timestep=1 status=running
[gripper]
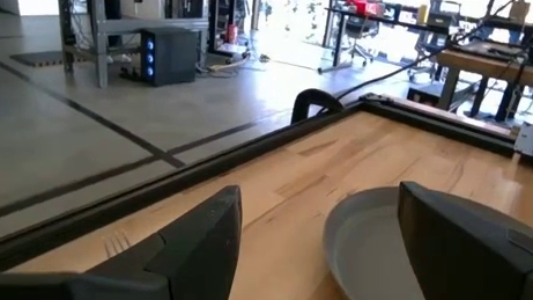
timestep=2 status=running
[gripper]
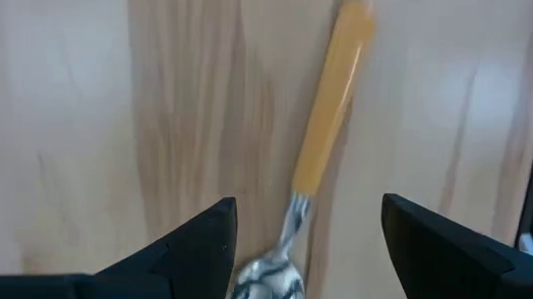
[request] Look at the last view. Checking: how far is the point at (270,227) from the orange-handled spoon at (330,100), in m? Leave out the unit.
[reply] 0.07
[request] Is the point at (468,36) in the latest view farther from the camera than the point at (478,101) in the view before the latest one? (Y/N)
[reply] N
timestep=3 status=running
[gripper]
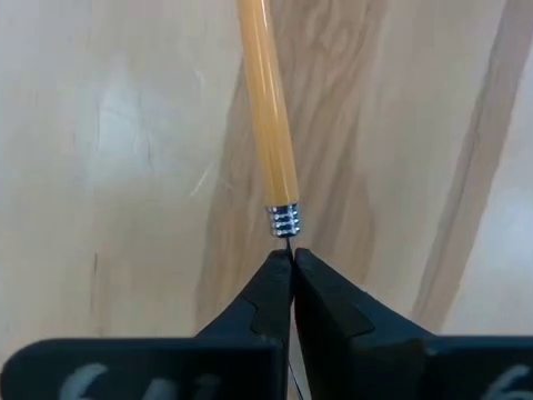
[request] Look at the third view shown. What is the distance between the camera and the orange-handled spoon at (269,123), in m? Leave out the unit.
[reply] 0.09
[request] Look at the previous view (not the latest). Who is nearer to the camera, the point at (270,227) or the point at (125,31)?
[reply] point at (125,31)
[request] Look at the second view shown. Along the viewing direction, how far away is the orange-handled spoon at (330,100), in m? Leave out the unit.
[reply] 0.17
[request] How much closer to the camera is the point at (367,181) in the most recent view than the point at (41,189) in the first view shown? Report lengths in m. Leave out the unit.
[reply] 1.81
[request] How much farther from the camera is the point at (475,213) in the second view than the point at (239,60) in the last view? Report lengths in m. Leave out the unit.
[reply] 0.07
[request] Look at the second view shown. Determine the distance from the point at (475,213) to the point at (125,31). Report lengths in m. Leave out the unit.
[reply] 0.22
